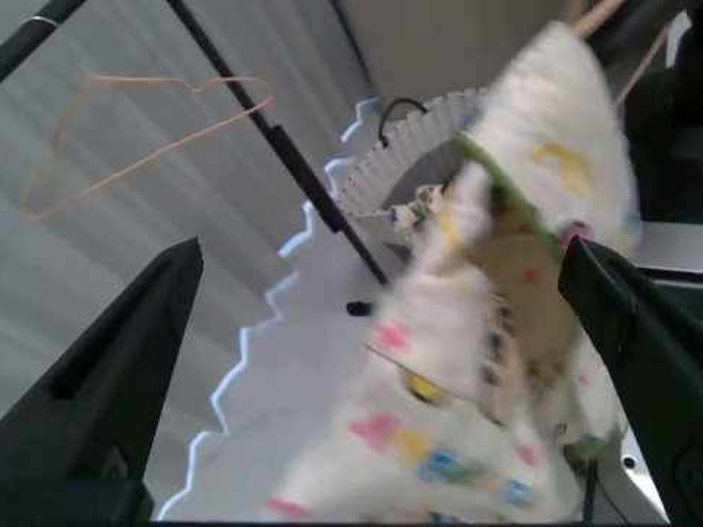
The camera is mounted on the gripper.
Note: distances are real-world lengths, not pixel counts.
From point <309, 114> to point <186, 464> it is 1.3 m.
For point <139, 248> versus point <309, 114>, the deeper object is point <309, 114>.
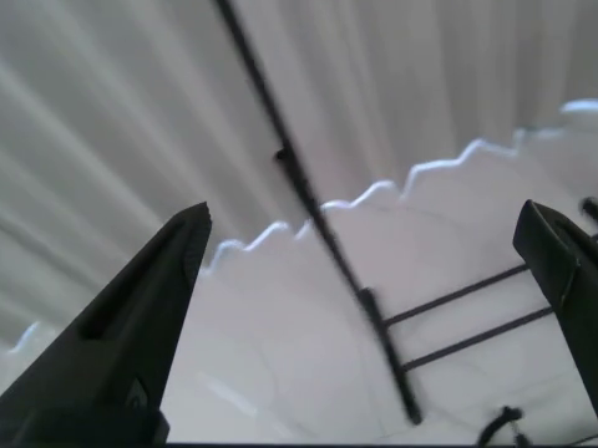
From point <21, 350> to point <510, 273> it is 1.8 m.
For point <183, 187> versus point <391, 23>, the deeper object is point <183, 187>.
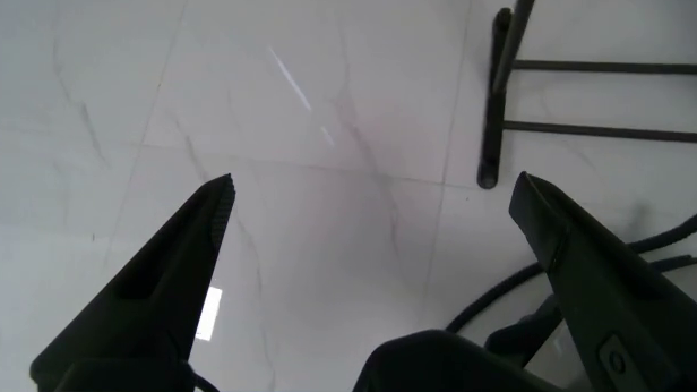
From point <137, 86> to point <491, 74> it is 0.9 m.
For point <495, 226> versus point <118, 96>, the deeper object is point <118, 96>.
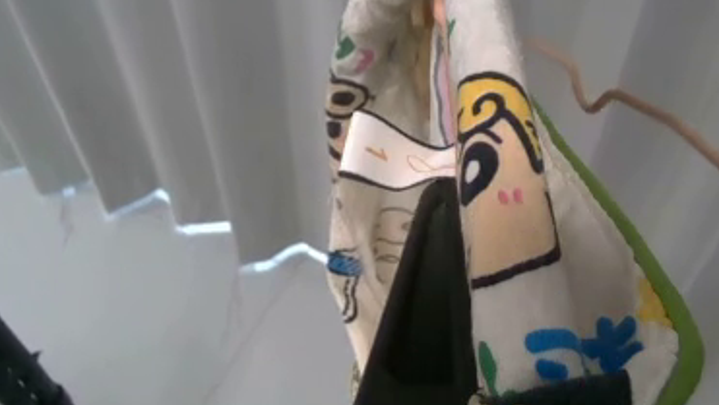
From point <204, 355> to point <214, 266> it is 0.2 m.
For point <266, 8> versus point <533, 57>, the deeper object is point <266, 8>.
